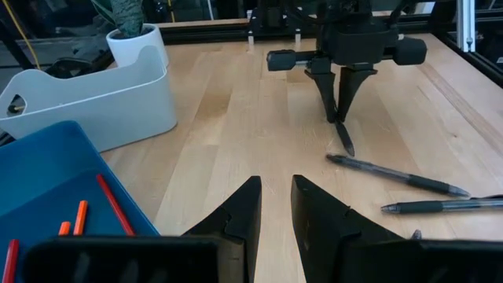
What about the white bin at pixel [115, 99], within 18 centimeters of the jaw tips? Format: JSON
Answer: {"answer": false}
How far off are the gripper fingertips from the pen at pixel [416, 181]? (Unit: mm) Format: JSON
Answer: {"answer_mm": 222}
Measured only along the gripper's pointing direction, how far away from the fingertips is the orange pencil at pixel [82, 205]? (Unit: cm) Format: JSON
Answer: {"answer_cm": 12.8}
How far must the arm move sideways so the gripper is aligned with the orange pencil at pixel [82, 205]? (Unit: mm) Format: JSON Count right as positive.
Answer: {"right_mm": -189}
